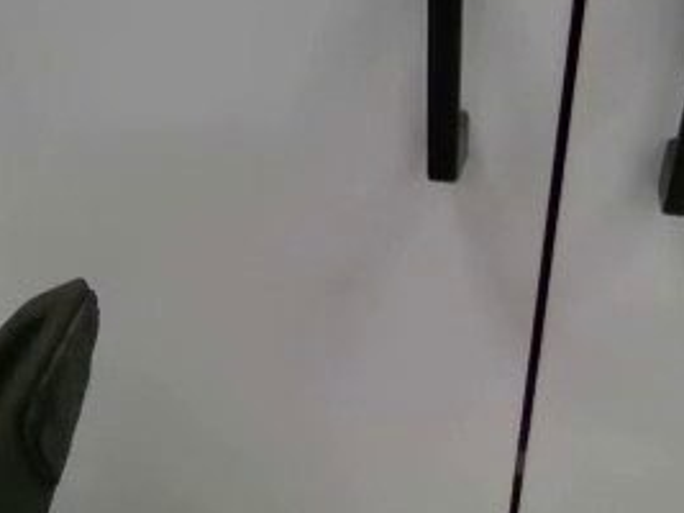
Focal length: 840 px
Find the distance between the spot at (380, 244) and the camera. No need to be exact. 33cm from the camera.
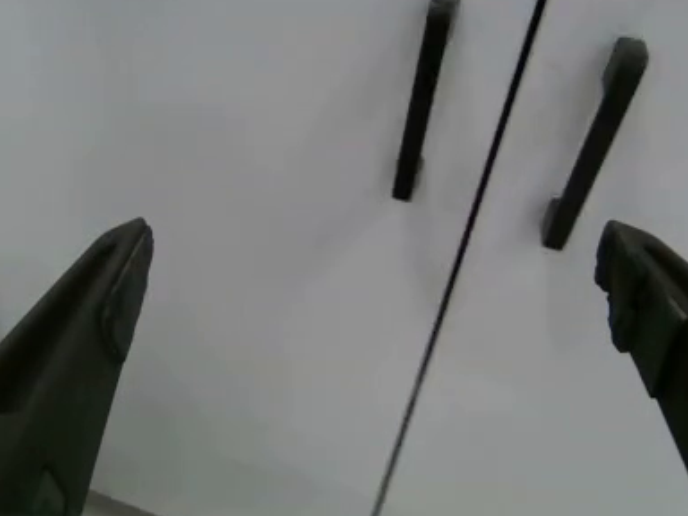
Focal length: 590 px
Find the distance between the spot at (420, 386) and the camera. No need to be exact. 40cm from the camera.
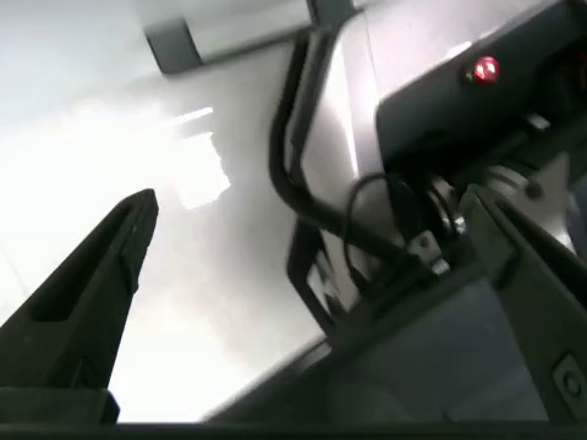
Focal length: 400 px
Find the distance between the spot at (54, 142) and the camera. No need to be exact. 57cm from the camera.
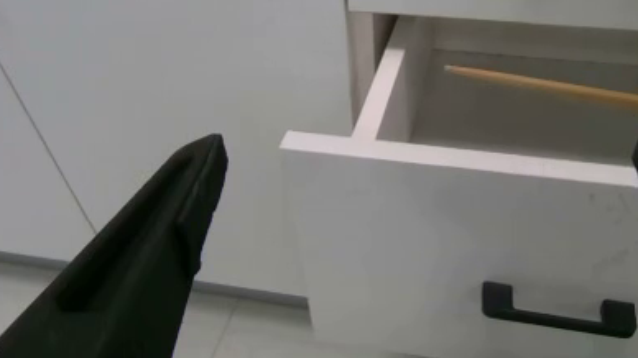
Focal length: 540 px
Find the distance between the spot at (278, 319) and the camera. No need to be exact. 81cm from the camera.
